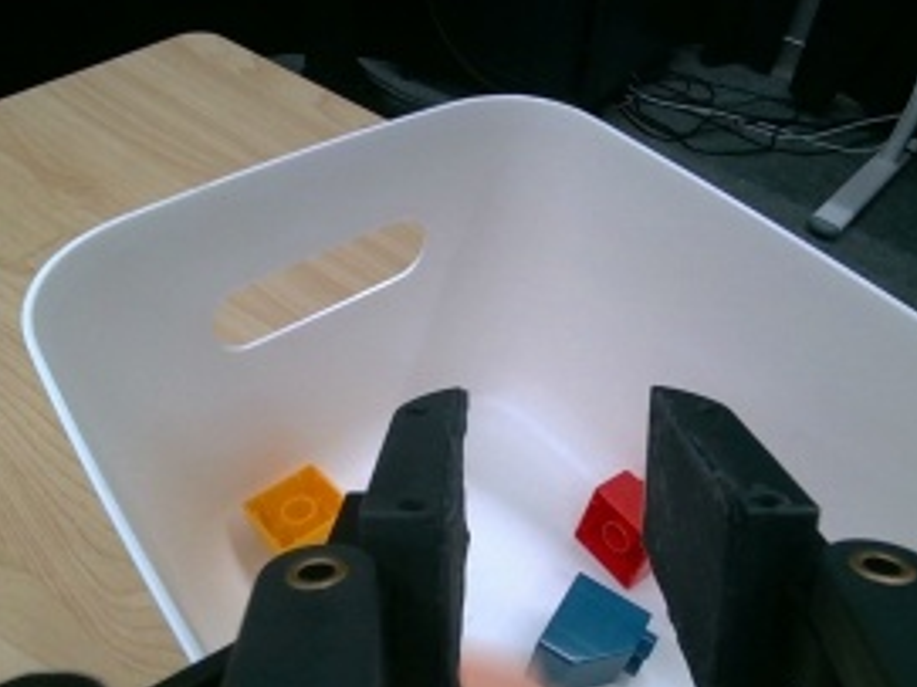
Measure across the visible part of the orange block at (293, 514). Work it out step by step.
True span ≈ 3.2 cm
Endpoints: (261, 534), (337, 489)
Span in pixels = sqrt((337 - 261)^2 + (534 - 489)^2) = 88 px
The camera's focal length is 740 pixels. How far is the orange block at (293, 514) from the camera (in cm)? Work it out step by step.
Distance from the camera = focal length * true span / span in pixels = 740 * 3.2 / 88 = 26.9 cm
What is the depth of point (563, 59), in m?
1.475
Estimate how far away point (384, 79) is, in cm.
159.6
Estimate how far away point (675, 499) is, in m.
0.090
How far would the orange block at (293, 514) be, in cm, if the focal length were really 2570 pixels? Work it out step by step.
Distance from the camera = focal length * true span / span in pixels = 2570 * 3.2 / 88 = 93.5 cm
